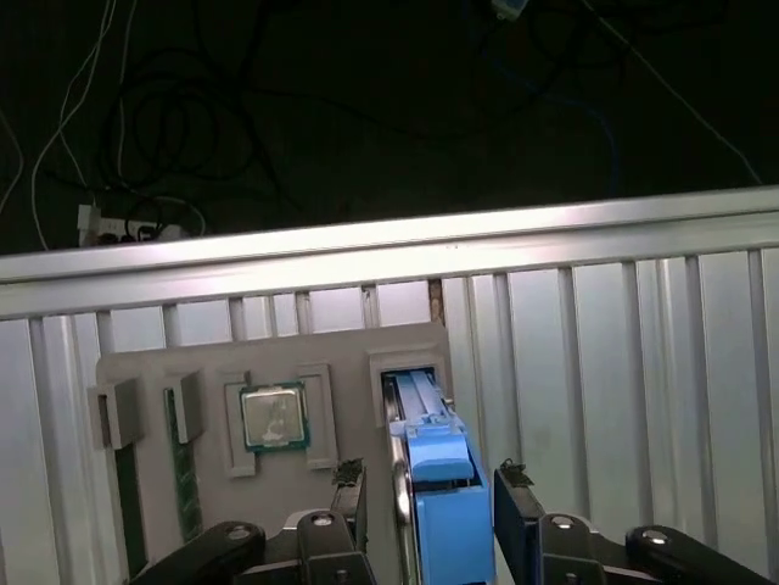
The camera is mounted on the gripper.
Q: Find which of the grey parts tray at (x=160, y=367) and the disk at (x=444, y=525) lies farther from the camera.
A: The grey parts tray is the farther one.
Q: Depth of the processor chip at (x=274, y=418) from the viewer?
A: 267 mm or so.
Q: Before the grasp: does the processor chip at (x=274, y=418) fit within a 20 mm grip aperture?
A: no
